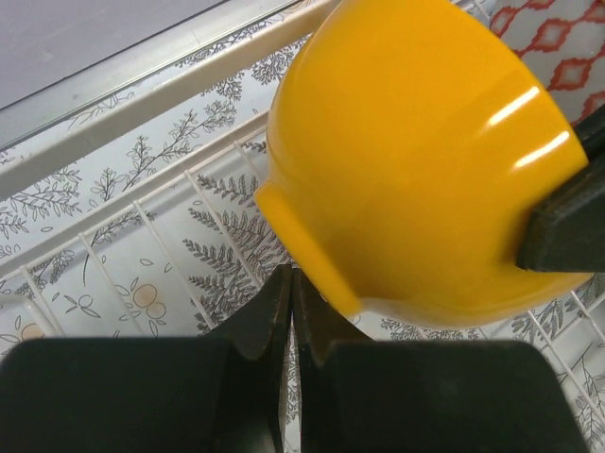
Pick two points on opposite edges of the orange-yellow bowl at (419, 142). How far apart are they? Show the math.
True size ~ 7.2 cm
Edge pixels: (269, 163), (586, 163)
Size in the image = 586 - 269 = 317 px
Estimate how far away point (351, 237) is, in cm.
9.0
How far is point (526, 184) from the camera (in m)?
0.071
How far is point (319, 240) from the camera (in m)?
0.100
